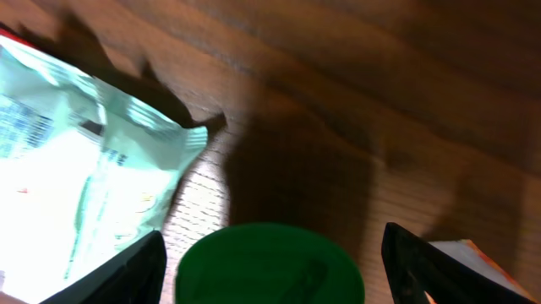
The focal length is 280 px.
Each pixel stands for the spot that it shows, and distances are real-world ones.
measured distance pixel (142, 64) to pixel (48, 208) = 6.8 centimetres
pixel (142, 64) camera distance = 11.6 centimetres
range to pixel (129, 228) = 10.9 centimetres
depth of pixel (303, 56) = 11.1 centimetres
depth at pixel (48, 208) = 10.6 centimetres
